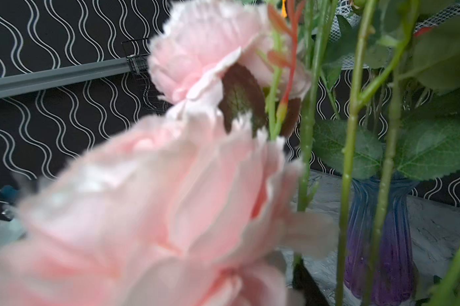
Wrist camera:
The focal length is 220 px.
Operator: Give the two-axis move, ignoring depth, that centers the gripper on the ribbed purple-to-blue vase.
Robot: Right 20.3 centimeters, down 21.8 centimeters.
Operator: How far must the end effector move forward until its tips are level with the ribbed purple-to-blue vase?
Robot: 13.6 centimeters.
